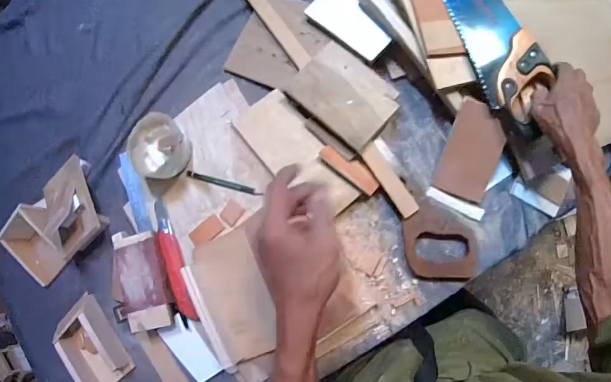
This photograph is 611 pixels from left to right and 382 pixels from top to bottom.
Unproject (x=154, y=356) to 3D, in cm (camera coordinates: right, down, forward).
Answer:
(-25.9, 26.8, 56.6)

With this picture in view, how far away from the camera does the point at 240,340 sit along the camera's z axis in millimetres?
490

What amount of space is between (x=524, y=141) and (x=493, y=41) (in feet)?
0.488

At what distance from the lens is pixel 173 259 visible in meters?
0.534

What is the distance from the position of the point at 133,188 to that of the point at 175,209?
0.083m

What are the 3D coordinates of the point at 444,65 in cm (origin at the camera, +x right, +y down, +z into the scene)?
(18.2, -17.1, 47.5)

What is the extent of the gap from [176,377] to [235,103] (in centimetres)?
44.3

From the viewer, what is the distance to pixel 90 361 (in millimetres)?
583

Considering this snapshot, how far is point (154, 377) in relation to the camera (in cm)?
56.6

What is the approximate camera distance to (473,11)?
18.61 inches

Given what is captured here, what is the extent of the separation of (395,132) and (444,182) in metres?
0.101

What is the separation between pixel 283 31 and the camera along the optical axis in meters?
0.572

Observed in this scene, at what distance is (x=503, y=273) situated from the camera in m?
1.228

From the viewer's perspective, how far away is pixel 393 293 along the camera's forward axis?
1.706 ft

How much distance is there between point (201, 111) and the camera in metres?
0.583

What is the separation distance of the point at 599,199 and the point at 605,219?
0.96 inches

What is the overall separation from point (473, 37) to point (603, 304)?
38.3 cm

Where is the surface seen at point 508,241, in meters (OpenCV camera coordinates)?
(0.294, 0.073, 0.503)
